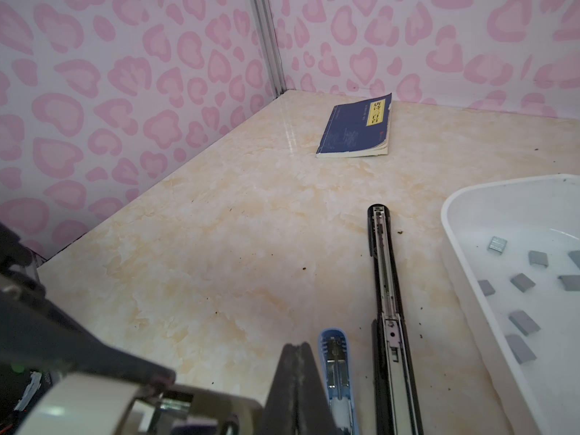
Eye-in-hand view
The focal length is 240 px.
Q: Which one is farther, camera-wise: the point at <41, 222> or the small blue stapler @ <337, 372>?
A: I think the point at <41, 222>.
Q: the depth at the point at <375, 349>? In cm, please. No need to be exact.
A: Looks like 23 centimeters.
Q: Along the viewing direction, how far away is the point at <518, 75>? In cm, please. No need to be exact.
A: That's 42 centimeters.
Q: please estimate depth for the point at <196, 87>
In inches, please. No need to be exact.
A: 25 inches, roughly.
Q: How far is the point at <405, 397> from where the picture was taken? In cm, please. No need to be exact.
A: 19 centimeters or so.
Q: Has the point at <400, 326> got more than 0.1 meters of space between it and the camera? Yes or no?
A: Yes
